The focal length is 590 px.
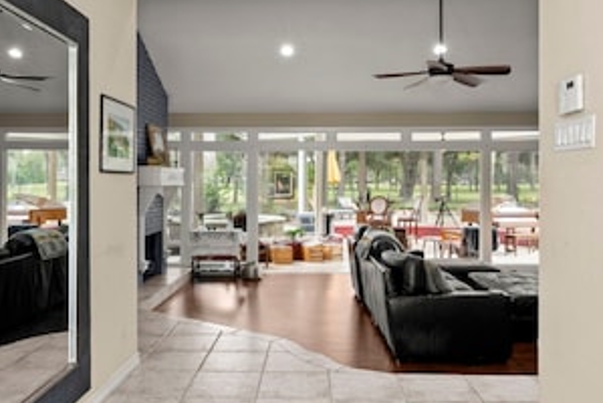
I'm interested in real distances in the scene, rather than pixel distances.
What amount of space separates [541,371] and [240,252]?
6.14 meters

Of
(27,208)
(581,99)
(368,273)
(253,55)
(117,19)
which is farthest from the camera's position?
(253,55)

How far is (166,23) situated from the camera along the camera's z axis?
24.2 ft

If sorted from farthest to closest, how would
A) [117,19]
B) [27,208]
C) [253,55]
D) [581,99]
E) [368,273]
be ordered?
[253,55]
[368,273]
[117,19]
[27,208]
[581,99]

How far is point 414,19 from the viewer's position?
726 centimetres

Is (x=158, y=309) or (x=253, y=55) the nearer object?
(x=158, y=309)

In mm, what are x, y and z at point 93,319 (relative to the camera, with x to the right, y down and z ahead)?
(-1124, 634, 3178)

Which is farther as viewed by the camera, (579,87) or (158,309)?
(158,309)

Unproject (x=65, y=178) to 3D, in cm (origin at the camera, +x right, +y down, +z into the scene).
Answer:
(-113, -11, 279)

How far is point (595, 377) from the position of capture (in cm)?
204

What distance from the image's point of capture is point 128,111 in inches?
145

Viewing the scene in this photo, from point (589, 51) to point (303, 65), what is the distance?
6.36 m

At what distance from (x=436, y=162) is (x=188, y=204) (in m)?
3.87

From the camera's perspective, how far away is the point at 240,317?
18.5ft

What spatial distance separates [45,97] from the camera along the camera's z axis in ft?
8.52

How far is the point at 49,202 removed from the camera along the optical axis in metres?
2.69

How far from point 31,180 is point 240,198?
656 cm

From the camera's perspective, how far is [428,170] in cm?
920

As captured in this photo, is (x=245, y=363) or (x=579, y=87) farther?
(x=245, y=363)

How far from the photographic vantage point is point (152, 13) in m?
7.21

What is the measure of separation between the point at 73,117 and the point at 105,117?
0.39 m

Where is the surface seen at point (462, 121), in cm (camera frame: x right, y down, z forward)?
(248, -123, 910)

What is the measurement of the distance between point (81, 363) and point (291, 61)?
19.3 ft
